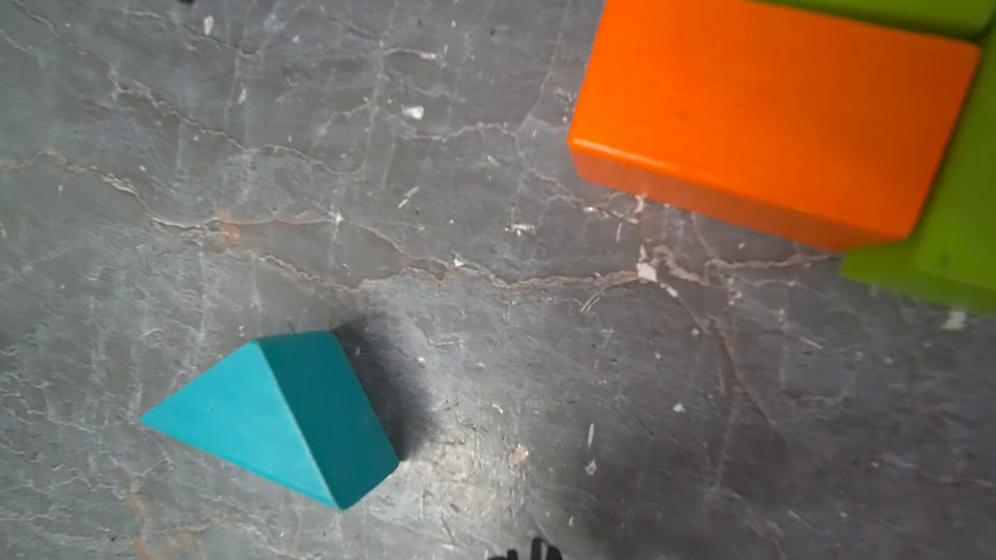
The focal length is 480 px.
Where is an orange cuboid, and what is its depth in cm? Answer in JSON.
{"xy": [776, 119], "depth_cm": 8.6}
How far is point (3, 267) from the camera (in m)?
0.17
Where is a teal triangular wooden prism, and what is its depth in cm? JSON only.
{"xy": [276, 411], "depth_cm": 10.7}
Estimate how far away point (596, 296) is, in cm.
12.0
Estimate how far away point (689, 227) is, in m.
0.12
